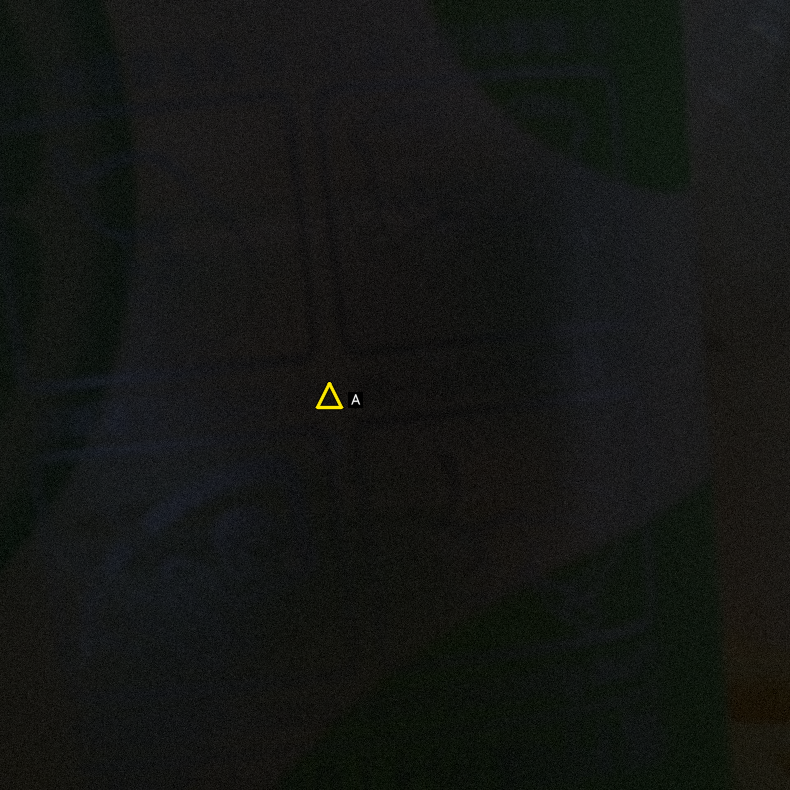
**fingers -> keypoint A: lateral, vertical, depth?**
0.7 cm left / 4.9 cm up / 2.2 cm back

